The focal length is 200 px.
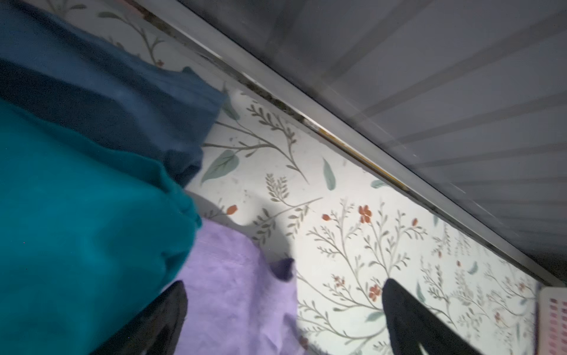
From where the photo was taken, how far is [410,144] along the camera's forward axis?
0.748ft

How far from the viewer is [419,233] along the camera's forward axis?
0.240 metres

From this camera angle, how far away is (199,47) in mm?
168

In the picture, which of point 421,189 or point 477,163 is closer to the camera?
point 477,163

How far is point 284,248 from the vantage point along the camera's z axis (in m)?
0.168

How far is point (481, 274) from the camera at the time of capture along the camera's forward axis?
0.949 ft

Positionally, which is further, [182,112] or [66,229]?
[182,112]

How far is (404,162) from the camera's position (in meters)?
0.262

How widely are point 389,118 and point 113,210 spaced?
225mm

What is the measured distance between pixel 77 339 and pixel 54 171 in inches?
2.17

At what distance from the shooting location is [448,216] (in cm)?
29.0

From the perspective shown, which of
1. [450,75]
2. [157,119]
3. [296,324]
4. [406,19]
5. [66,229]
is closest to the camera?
[66,229]

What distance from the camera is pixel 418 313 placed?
7.1 centimetres

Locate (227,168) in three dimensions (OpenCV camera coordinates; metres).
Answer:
(-0.043, -0.006, 0.154)

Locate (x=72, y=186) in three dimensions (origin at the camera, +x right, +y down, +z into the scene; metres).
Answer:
(-0.070, 0.003, 0.065)

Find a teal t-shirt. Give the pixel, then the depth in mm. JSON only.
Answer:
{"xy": [86, 215], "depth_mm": 67}

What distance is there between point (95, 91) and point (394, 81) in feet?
0.633
